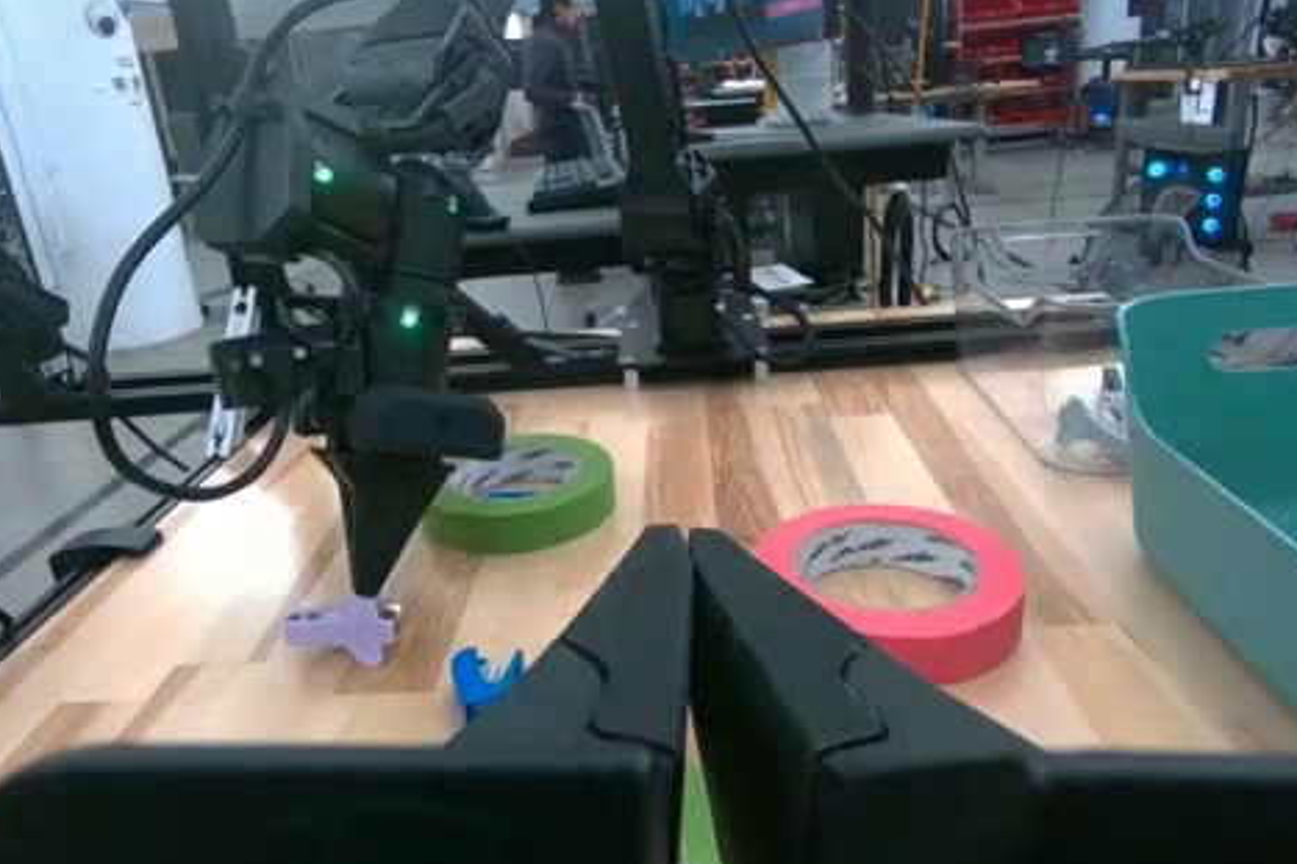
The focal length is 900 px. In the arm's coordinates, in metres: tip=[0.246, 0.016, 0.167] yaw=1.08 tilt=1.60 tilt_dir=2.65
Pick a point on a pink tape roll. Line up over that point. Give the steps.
Pink tape roll: pixel (954, 640)
Spot straight below the gripper: below the picture
Offset right in the picture ≈ 0.116 m
Offset up in the picture ≈ 0.213 m
Picture right, in the arm's axes = (cos(yaw), sin(yaw)) = (cos(1.08), sin(1.08)) = (0.471, 0.882)
Picture up, in the arm's axes = (-sin(yaw), cos(yaw)) = (-0.882, 0.471)
Move = offset right · picture right + offset up · picture up = 0.116 · (0.471, 0.882) + 0.213 · (-0.882, 0.471) = (-0.133, 0.203) m
Target = tip + move = (0.246, 0.016) + (-0.133, 0.203) = (0.113, 0.219) m
Distance to move = √((-0.133)² + 0.203²) = 0.243 m
Lined up already (within 0.02 m)? 0.243 ≥ 0.02, so no
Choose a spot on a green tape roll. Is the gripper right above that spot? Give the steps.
Green tape roll: pixel (523, 501)
Spot straight below the gripper: below the picture
Offset right in the picture ≈ -0.070 m
Offset up in the picture ≈ 0.371 m
Picture right, in the arm's axes = (cos(yaw), sin(yaw)) = (cos(1.08), sin(1.08)) = (0.471, 0.882)
Picture up, in the arm's axes = (-sin(yaw), cos(yaw)) = (-0.882, 0.471)
Move = offset right · picture right + offset up · picture up = -0.070 · (0.471, 0.882) + 0.371 · (-0.882, 0.471) = (-0.360, 0.113) m
Target = tip + move = (0.246, 0.016) + (-0.360, 0.113) = (-0.114, 0.129) m
Distance to move = √((-0.360)² + 0.113²) = 0.377 m
Lined up (within 0.02 m)? 0.377 ≥ 0.02, so no
